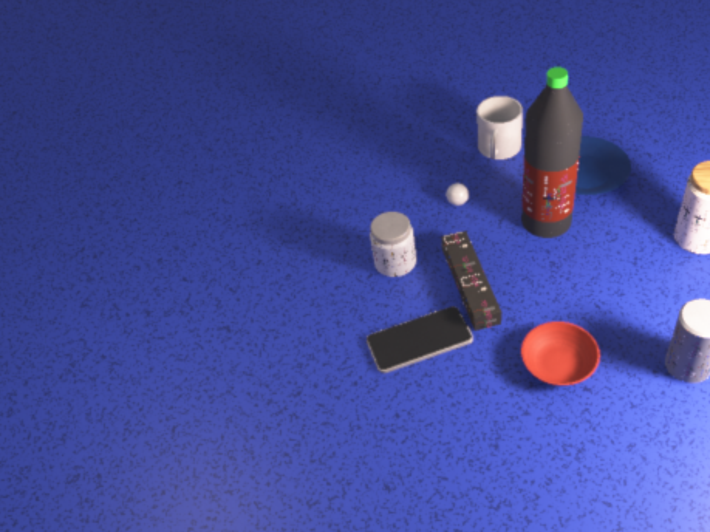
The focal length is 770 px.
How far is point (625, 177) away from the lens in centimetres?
137.0

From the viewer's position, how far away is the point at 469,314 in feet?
4.03

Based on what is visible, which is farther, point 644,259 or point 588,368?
point 644,259

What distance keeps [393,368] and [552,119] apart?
1.476 feet

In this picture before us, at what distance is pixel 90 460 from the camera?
3.808 ft

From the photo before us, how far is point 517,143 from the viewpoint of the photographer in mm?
1462

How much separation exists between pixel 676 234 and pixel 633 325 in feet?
0.65

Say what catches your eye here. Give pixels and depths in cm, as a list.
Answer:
- bowl [560,353]: 116.4 cm
- bottle [551,158]: 119.1 cm
- jar [393,243]: 125.0 cm
- mug [500,135]: 143.1 cm

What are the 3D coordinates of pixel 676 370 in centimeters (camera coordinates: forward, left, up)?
(109.6, -46.7, -15.1)

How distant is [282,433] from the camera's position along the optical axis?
1145mm

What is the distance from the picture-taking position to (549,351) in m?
1.17

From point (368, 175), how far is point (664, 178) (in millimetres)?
550

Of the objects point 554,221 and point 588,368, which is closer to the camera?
point 588,368

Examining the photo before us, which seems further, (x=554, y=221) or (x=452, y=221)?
(x=452, y=221)

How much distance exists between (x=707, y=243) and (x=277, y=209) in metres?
0.76

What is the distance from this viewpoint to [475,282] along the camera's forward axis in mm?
1238

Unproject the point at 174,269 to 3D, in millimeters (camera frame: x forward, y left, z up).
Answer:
(1396, 323, -7)

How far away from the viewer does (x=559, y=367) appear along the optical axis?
1.15 metres
